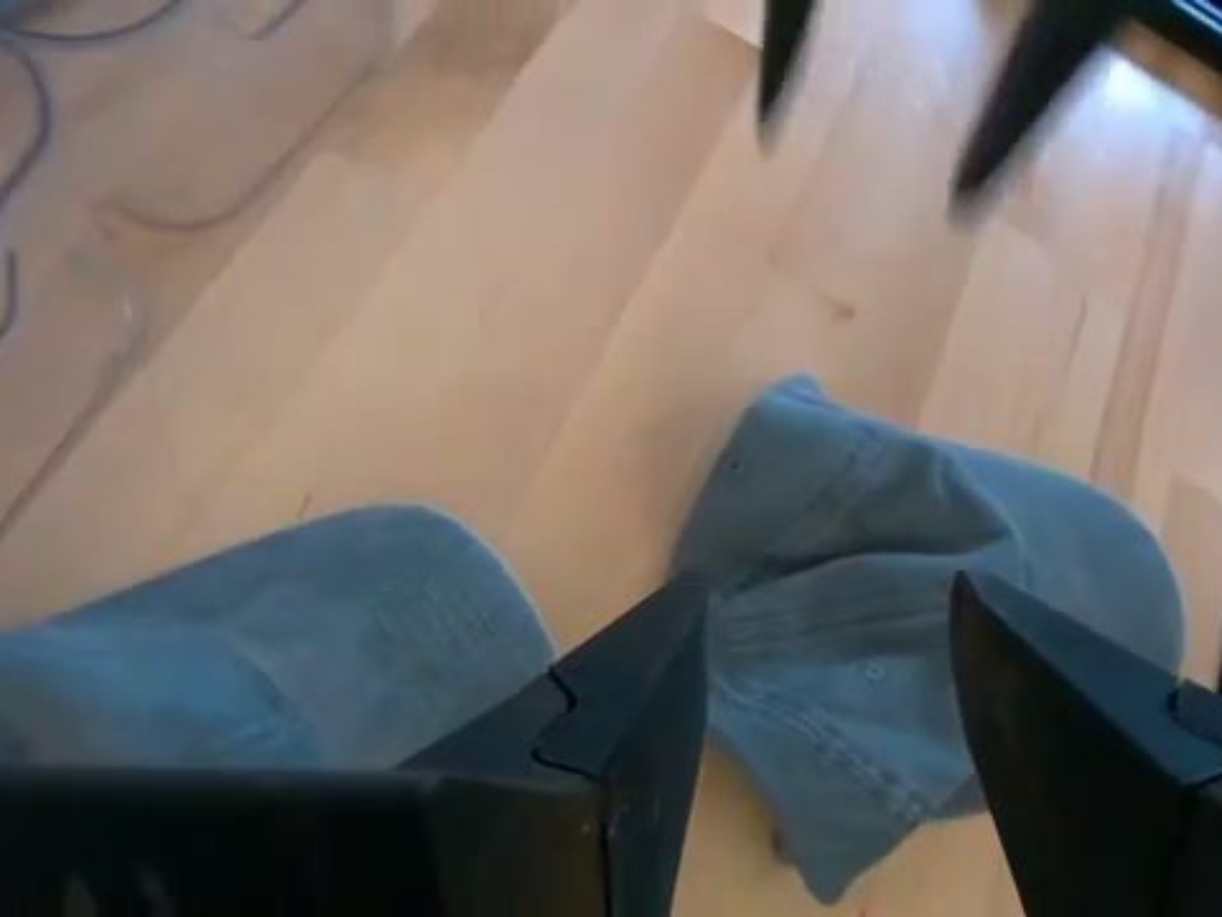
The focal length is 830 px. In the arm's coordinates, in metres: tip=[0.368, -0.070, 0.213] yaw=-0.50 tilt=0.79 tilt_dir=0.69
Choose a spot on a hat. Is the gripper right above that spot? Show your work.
Hat: pixel (319, 648)
Spot straight below the gripper: (553, 723)
Offset right in the image ≈ -0.078 m
Offset up in the image ≈ 0.017 m
Image right, in the arm's axes = (cos(yaw), sin(yaw)) = (cos(-0.50), sin(-0.50)) = (0.878, -0.479)
Image up, in the arm's axes = (-sin(yaw), cos(yaw)) = (0.479, 0.878)
Move = offset right · image right + offset up · image up = -0.078 · (0.878, -0.479) + 0.017 · (0.479, 0.878) = (-0.060, 0.052) m
New position = tip + move = (0.368, -0.070) + (-0.060, 0.052) = (0.308, -0.018) m
Length of the move = √((-0.060)² + 0.052²) = 0.079 m
Lined up (within 0.02 m)? 0.079 ≥ 0.02, so no
